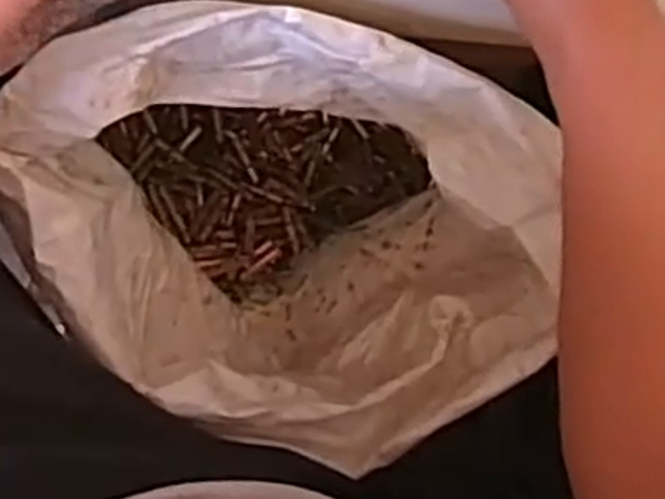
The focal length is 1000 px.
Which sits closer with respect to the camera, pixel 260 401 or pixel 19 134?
pixel 19 134

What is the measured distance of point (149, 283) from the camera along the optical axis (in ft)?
1.937

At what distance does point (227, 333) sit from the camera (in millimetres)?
685

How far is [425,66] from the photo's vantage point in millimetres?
485

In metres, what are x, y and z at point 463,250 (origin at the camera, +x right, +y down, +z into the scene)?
(0.093, 0.000, 0.722)

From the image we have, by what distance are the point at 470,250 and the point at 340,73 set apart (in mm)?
250

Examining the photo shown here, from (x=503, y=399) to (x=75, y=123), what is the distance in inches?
10.39

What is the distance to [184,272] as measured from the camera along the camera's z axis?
0.639m

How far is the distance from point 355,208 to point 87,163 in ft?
1.201

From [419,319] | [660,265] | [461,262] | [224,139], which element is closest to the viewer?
[660,265]

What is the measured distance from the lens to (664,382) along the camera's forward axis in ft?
1.383

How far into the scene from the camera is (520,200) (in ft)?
1.720

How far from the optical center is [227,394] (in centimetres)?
56.6

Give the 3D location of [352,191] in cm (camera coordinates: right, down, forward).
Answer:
(1.7, -5.1, 87.5)

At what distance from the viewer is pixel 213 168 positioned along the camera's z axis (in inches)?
31.94

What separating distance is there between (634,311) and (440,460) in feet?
0.535

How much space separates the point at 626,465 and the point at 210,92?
0.855ft

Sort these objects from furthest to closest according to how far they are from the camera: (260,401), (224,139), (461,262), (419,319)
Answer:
(224,139)
(461,262)
(419,319)
(260,401)

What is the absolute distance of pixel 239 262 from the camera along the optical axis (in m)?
0.814

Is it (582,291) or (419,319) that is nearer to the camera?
(582,291)

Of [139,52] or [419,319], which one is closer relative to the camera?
[139,52]

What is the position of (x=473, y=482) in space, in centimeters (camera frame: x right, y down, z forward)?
(7.4, 12.3, 53.8)

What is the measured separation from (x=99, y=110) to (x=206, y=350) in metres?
0.233
